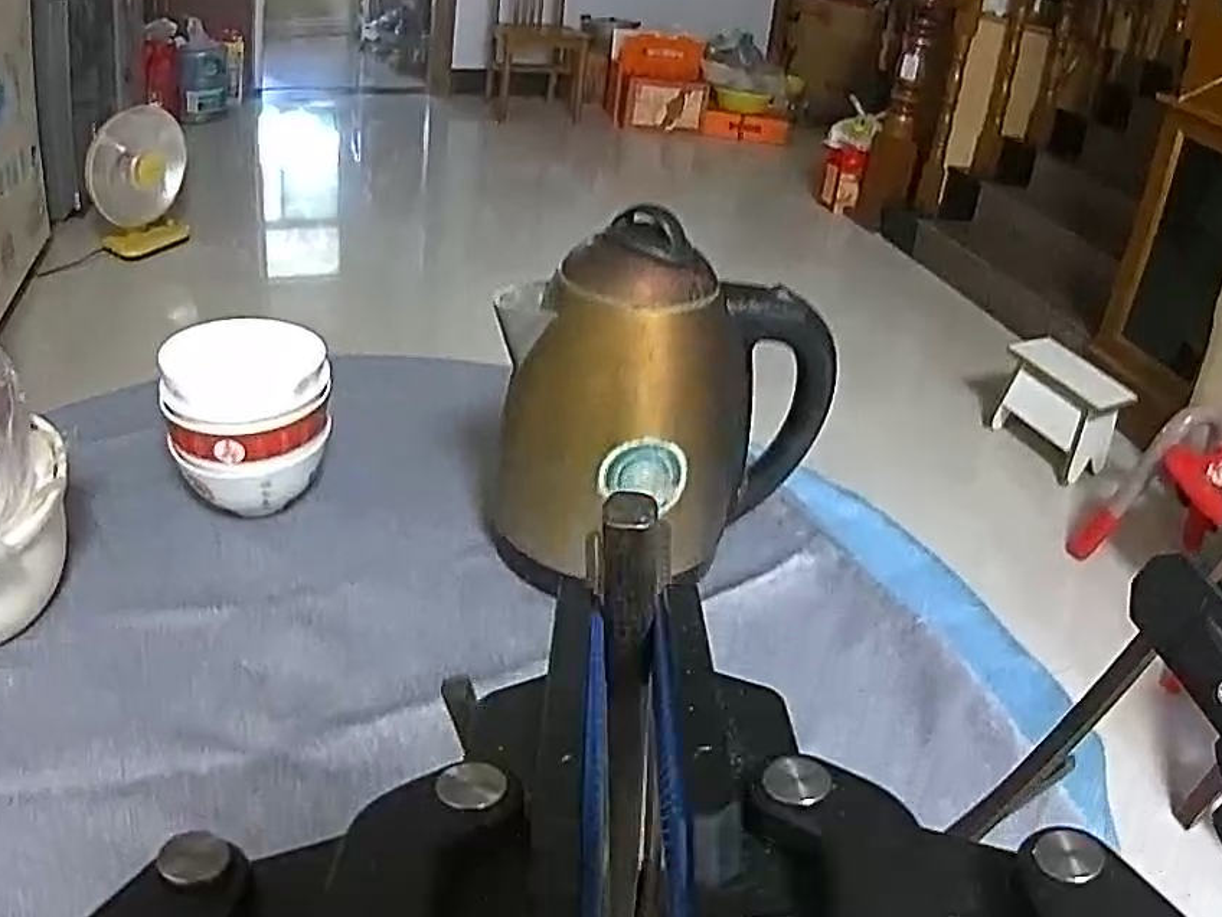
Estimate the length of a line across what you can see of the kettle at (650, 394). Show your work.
Real span ≈ 21.1 cm
Edges: (506, 391), (832, 400)
Span in pixels = sqrt((832 - 506)^2 + (400 - 391)^2) = 326 px
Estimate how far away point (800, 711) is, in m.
0.48
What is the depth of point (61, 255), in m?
2.27
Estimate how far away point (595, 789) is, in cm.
8.7
